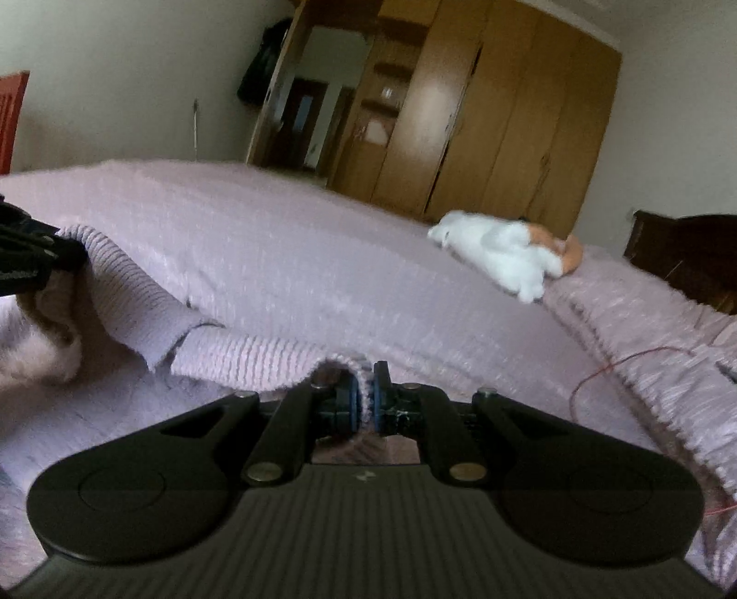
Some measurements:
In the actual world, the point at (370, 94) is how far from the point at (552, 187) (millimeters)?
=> I get 1843 millimeters.
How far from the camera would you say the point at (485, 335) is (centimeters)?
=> Estimated at 55.3 centimeters.
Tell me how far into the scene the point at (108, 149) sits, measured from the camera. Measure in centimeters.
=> Maybe 149.7 centimeters.
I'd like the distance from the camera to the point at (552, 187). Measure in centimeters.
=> The depth is 245.4 centimeters.
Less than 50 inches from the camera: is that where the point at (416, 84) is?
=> Nope.
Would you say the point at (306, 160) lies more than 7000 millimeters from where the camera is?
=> Nope.
